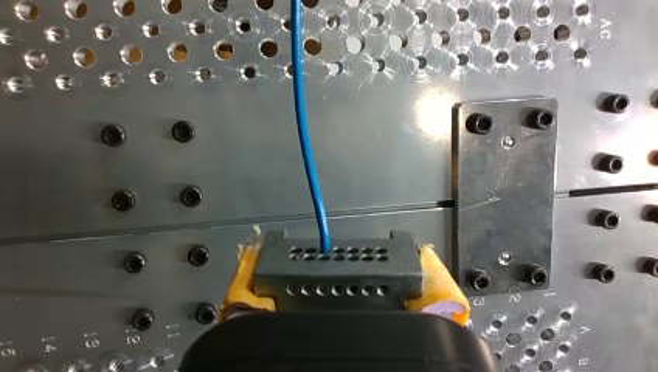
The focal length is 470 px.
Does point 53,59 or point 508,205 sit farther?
point 508,205

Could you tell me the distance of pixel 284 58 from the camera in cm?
21.4

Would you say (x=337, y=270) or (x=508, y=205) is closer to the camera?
(x=337, y=270)

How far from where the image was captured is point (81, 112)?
0.209 meters

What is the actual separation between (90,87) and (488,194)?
0.632 ft

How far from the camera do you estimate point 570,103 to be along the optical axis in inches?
9.19

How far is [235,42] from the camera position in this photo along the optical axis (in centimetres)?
21.0

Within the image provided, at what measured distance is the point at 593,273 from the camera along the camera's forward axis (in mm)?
255

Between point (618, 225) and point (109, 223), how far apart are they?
258 mm

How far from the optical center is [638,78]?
0.769 feet

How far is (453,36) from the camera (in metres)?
0.220

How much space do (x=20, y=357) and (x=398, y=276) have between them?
0.708 ft

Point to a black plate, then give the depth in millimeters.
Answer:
(503,210), 237 millimeters

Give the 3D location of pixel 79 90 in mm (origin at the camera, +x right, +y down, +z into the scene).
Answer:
(-111, -48, 207)

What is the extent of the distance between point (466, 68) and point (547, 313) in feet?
0.462

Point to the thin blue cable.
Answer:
[303,117]

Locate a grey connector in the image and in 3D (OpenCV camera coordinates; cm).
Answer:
(337,268), at (0.2, 1.7, 11.3)

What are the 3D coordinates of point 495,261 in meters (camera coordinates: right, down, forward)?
(0.086, 0.032, 0.243)

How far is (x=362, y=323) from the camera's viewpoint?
8.1 cm

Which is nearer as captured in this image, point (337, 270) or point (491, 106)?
point (337, 270)
